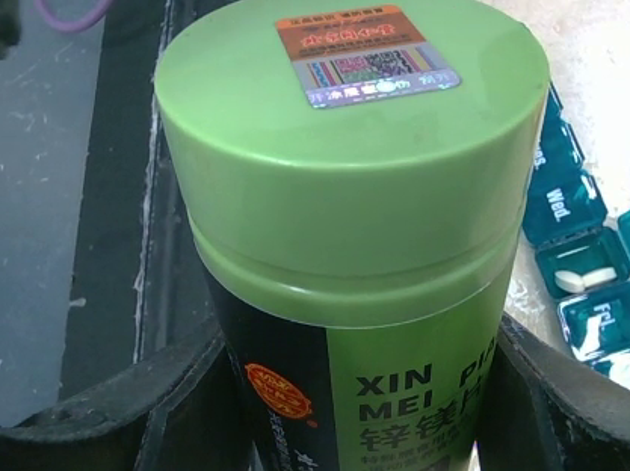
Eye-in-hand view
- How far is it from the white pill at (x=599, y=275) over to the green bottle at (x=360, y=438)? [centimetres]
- 21.7 cm.
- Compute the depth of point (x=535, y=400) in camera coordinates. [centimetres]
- 8.5 cm.
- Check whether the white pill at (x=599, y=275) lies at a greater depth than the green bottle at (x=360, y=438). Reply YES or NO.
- YES.
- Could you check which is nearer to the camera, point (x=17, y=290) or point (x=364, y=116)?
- Point (x=364, y=116).
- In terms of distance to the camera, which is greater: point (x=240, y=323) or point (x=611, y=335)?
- Point (x=611, y=335).
